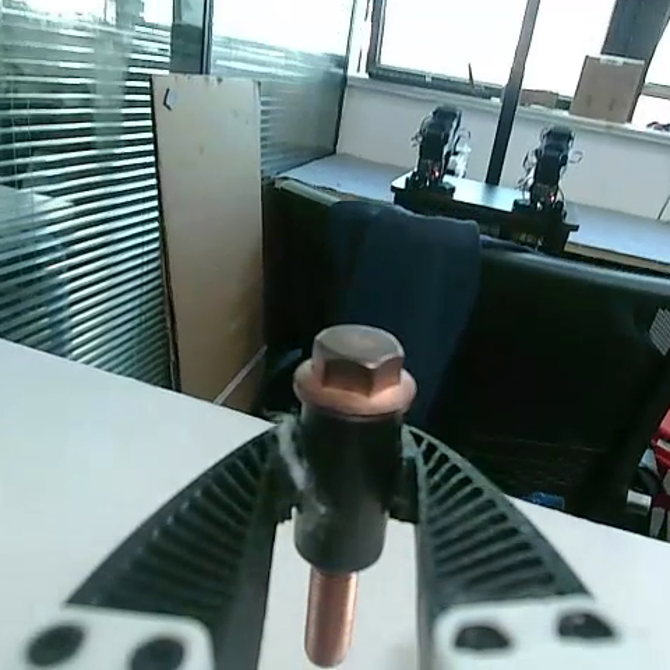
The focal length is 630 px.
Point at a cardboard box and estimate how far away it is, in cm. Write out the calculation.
Location: (607, 87)
Edges: (578, 82), (637, 93)
Span in the image = sqrt((637 - 578)**2 + (93 - 82)**2) = 60 px
Physical span ~ 17.4 cm
Distance = focal length * physical span / span in the image = 630 * 17.4 / 60 = 182.7 cm
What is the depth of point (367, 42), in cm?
208.4
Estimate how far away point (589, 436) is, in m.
0.69
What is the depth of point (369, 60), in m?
2.11
